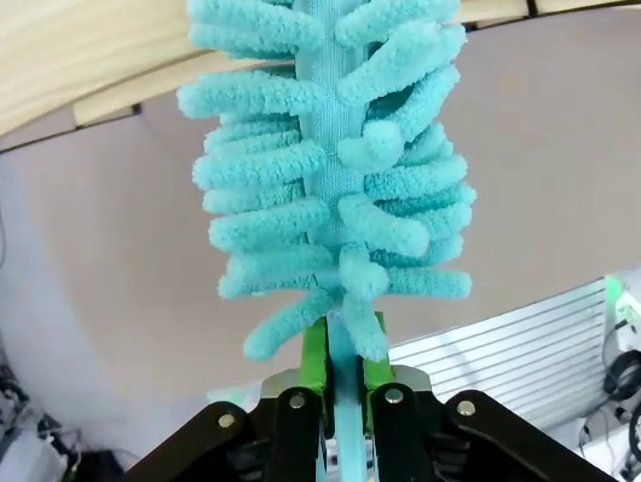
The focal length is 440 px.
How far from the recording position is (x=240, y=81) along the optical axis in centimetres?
10.0

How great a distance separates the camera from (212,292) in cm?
56.4

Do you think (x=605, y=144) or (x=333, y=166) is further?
(x=605, y=144)

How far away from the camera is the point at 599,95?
50.0 cm

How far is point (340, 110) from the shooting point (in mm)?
104

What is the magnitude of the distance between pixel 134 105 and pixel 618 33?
0.652 m

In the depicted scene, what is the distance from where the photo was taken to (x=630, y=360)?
85.1 centimetres

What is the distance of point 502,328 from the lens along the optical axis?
792 mm

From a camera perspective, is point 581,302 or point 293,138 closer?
point 293,138

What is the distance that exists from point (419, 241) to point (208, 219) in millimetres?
456

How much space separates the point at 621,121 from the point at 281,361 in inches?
23.85

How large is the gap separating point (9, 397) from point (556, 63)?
7.598 feet

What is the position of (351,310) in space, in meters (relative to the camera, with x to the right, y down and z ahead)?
(0.008, 0.019, 0.116)

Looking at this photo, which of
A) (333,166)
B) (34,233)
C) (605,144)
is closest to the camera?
(333,166)

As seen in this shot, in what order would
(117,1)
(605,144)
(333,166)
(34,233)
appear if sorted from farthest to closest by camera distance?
(34,233) → (605,144) → (117,1) → (333,166)

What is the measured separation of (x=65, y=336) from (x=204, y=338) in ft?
4.486

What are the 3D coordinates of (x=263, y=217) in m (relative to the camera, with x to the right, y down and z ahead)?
(-0.015, -0.006, 0.111)

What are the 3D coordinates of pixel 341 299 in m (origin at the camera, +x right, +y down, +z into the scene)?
(0.006, 0.016, 0.121)

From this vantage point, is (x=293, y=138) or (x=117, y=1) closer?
(x=293, y=138)

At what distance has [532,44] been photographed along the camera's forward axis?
0.473 m

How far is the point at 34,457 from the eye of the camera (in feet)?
5.323

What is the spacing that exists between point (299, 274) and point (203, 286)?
0.471m

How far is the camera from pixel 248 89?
0.326ft
